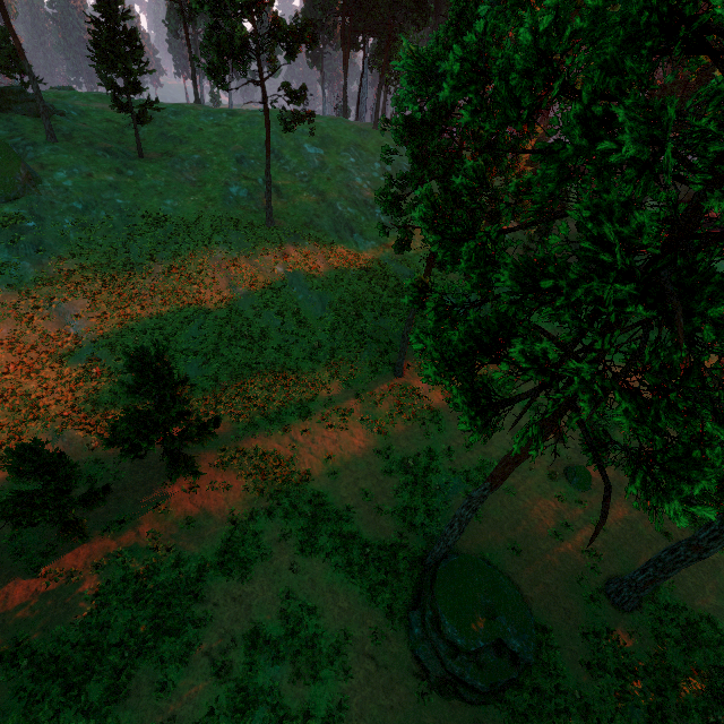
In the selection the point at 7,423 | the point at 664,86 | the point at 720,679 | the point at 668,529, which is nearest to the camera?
the point at 720,679

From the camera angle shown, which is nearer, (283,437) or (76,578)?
(76,578)

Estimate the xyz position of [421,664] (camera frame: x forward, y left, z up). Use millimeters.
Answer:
(15531, -2548, -12983)

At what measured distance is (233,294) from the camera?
31297 mm

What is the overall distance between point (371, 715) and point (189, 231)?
36.1 meters

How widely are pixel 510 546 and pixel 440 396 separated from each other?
36.1ft

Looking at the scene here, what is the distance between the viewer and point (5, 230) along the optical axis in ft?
89.0

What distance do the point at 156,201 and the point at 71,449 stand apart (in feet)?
80.6

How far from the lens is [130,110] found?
34.3 metres

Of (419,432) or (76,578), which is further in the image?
(419,432)

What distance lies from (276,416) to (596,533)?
20.3m

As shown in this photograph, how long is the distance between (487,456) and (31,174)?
4250 centimetres

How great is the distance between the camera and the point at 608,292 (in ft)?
15.1

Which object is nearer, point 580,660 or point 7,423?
point 580,660

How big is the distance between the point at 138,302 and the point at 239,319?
7.42 metres

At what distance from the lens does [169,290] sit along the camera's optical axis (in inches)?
1155

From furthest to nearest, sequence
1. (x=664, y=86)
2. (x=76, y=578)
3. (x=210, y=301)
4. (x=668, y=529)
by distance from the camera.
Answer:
(x=664, y=86) > (x=210, y=301) > (x=668, y=529) > (x=76, y=578)

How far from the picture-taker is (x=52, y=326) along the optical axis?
25.0m

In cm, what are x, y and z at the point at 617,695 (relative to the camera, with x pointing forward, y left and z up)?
(1540, -1085, -1417)

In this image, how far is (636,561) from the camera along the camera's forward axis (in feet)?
66.1

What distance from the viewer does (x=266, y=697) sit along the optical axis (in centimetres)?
1395

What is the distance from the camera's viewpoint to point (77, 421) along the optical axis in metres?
21.4

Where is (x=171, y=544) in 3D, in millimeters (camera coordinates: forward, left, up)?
(17188, 9050, -8674)
